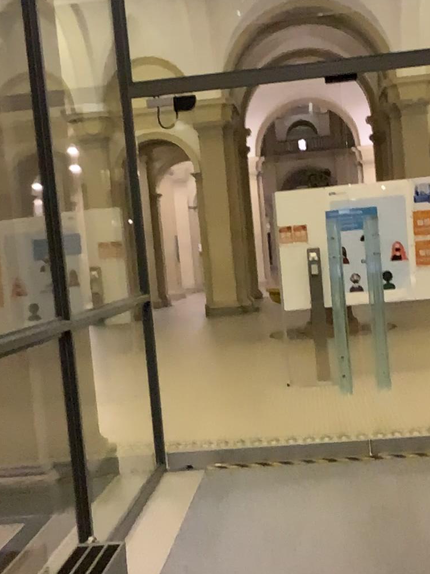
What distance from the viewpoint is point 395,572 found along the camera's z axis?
145 inches

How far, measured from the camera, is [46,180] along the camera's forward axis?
153 inches

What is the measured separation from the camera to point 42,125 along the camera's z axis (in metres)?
3.89

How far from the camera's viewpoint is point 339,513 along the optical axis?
14.8 ft

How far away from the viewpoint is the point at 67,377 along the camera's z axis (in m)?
3.78

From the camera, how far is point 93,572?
128 inches

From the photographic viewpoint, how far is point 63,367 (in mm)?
3749
